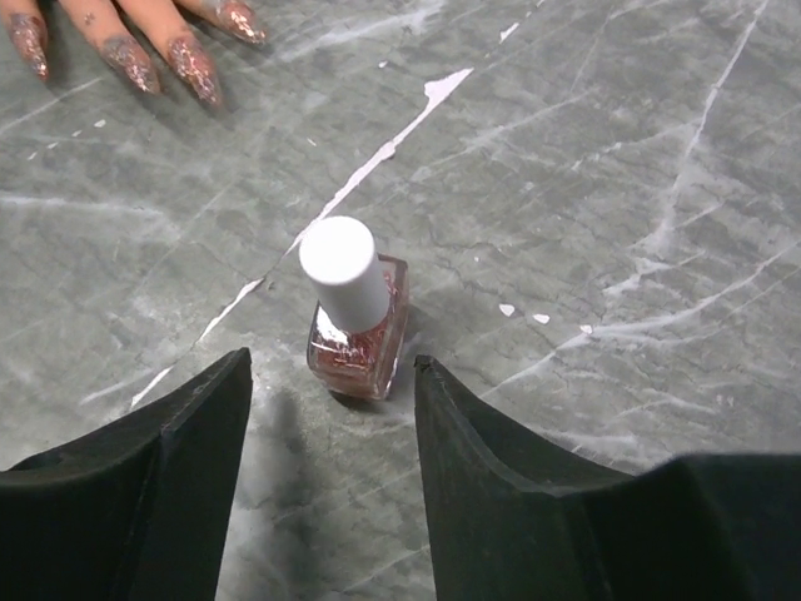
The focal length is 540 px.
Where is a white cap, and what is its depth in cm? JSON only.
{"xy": [339, 257], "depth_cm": 10.8}
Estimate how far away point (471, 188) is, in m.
0.188
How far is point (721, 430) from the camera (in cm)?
15.0
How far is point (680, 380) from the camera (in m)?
0.156
